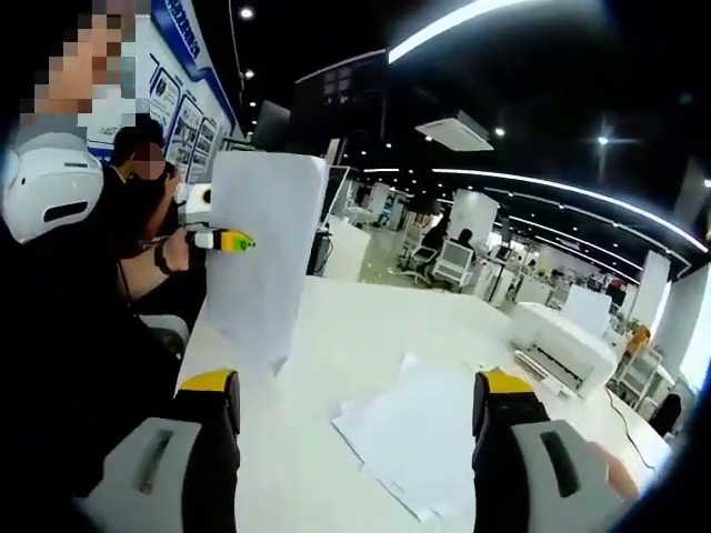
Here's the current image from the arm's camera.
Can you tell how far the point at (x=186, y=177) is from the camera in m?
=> 2.57
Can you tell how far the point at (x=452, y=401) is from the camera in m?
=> 0.35
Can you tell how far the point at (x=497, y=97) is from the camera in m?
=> 1.77
